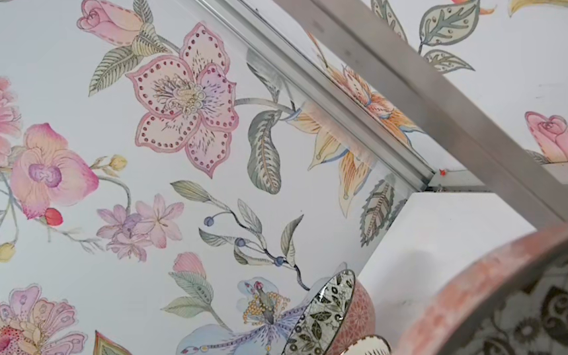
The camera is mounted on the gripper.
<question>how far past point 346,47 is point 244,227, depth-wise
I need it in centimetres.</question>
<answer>47.8 cm.</answer>
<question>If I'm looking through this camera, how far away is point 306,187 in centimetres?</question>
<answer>62.0 cm.</answer>
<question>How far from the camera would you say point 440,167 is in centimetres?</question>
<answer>57.0 cm.</answer>
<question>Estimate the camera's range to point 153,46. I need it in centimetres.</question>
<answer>60.3 cm.</answer>
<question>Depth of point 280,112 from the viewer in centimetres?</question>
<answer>61.8 cm.</answer>
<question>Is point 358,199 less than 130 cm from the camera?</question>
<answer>Yes.</answer>
